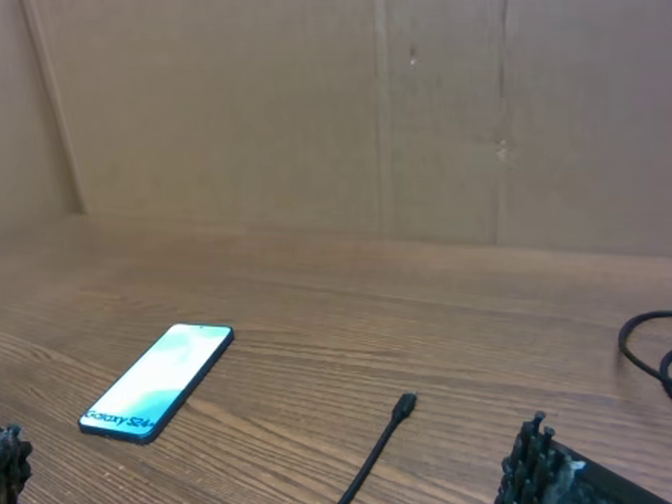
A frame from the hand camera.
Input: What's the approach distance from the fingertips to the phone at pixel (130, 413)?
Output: 24.9 cm
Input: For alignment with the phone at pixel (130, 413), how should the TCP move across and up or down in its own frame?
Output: left 11.7 cm and down 20.2 cm
